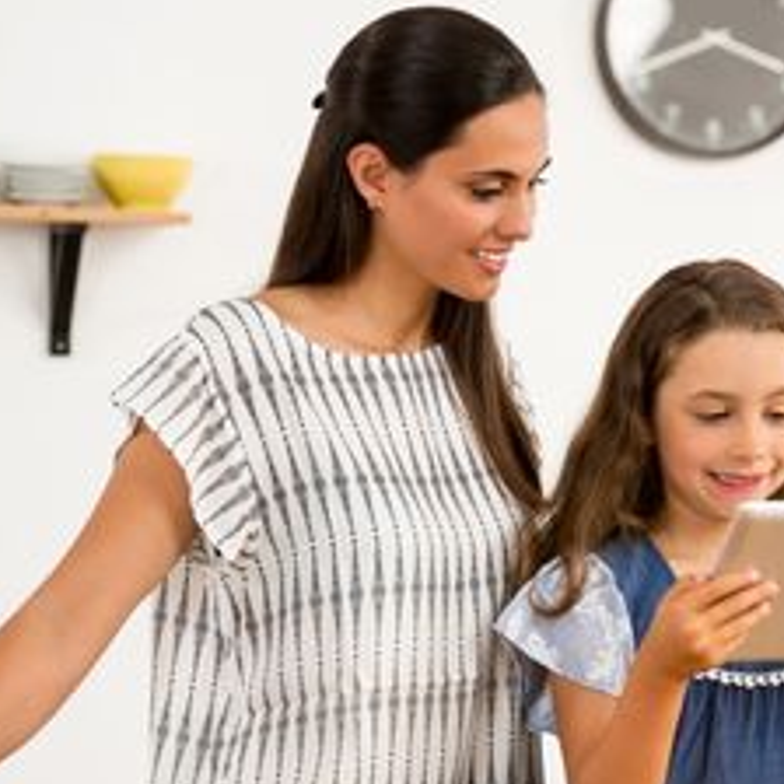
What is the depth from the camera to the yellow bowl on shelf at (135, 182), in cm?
461.3
